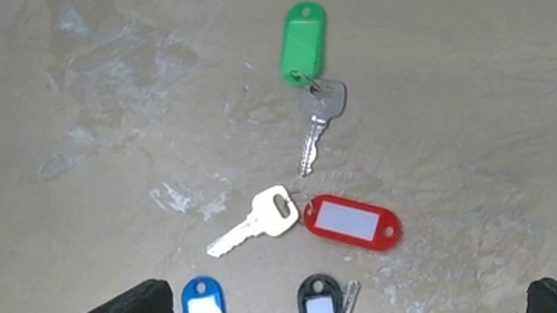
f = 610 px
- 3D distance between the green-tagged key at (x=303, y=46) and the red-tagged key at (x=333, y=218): 9.6 cm
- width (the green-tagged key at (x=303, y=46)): 2.3 cm
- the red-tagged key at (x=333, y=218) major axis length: 4.9 cm
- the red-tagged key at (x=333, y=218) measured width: 2.1 cm
